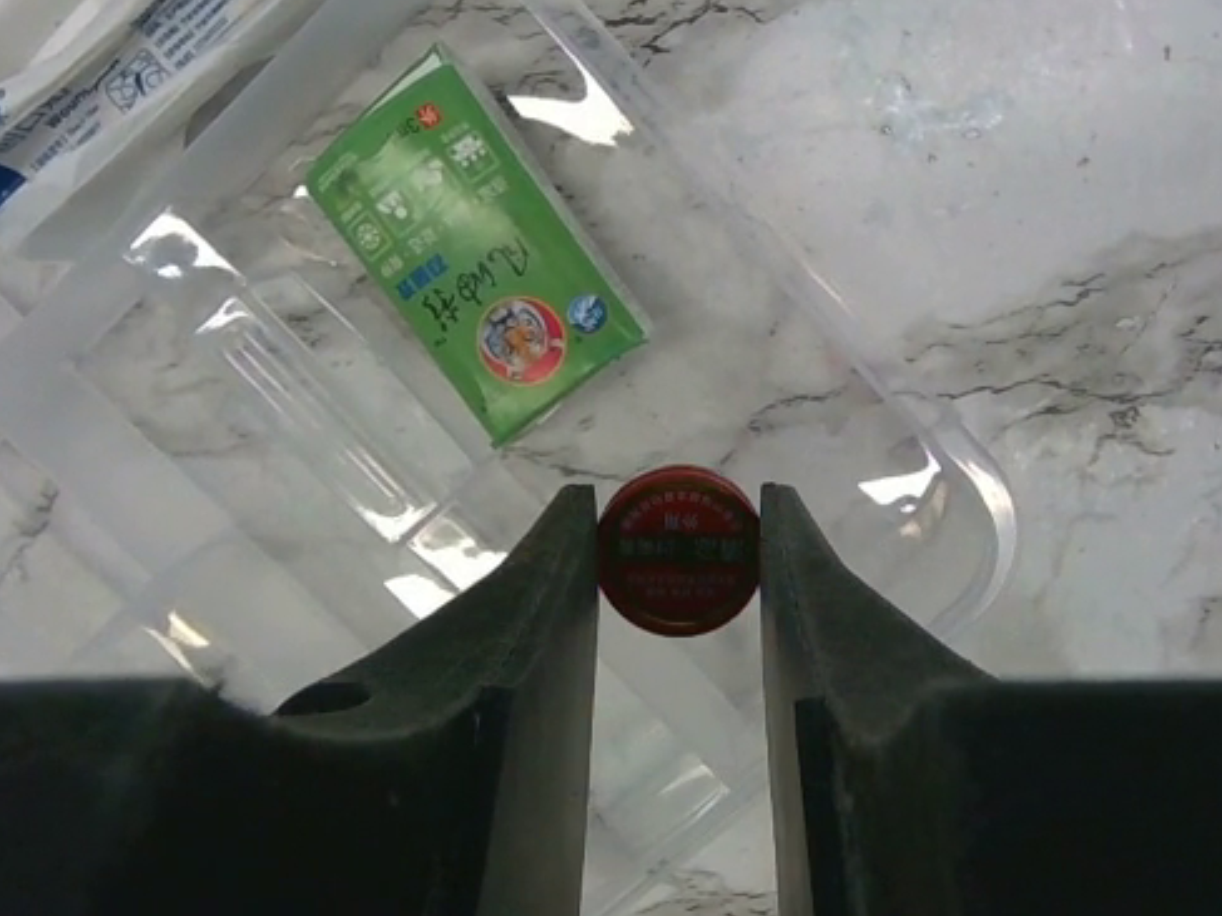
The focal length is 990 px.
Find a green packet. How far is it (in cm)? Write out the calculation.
Location: (427, 186)
Opposite edges: (371, 109), (578, 386)
Size in the image = √((578 - 371)² + (386 - 109)²) = 346 px
True size ≈ 5.7 cm
Distance from the camera = focal length × true size / size in the image = 990 × 5.7 / 346 = 16.3 cm
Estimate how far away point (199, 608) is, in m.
0.201
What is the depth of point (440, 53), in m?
0.163
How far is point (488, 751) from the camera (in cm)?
6.8
